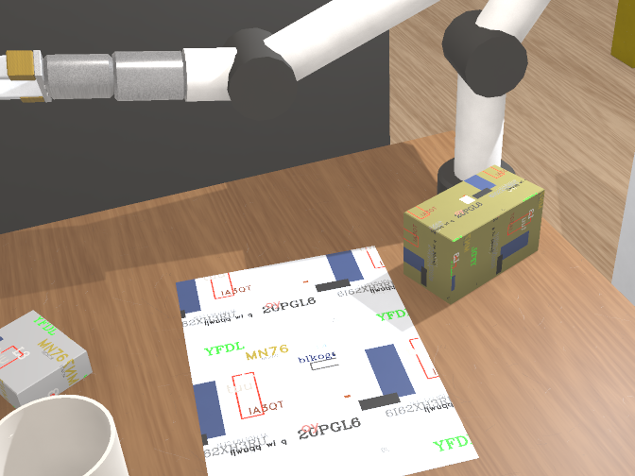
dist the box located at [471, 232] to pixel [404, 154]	29 centimeters
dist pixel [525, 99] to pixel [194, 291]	201 centimeters
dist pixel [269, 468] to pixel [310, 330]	17 centimeters
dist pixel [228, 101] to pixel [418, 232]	50 centimeters
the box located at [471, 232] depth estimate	82 centimeters
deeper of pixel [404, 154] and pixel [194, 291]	Pixel [404, 154]
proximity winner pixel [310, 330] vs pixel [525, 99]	Pixel [310, 330]
